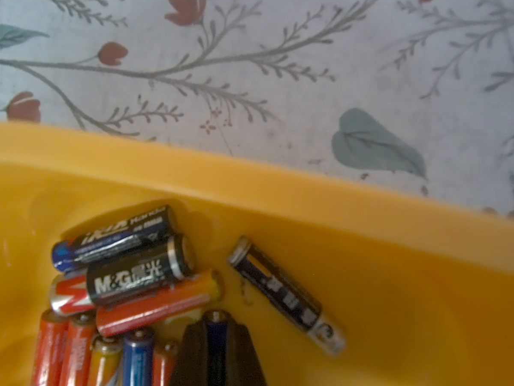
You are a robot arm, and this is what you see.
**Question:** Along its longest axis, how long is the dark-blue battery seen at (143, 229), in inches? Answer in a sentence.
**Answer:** The length of the dark-blue battery seen at (143, 229) is about 1.7 in.

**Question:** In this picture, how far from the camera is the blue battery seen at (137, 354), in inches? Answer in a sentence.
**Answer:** In this image, the depth of the blue battery seen at (137, 354) is roughly 3.8 in.

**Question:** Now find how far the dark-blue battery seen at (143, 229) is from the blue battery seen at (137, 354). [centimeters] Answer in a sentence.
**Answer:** The estimated distance from the dark-blue battery seen at (143, 229) to the blue battery seen at (137, 354) is 4.0 cm.

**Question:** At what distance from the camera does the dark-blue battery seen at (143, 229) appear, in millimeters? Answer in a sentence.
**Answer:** The range from the camera to the dark-blue battery seen at (143, 229) is 96 mm.

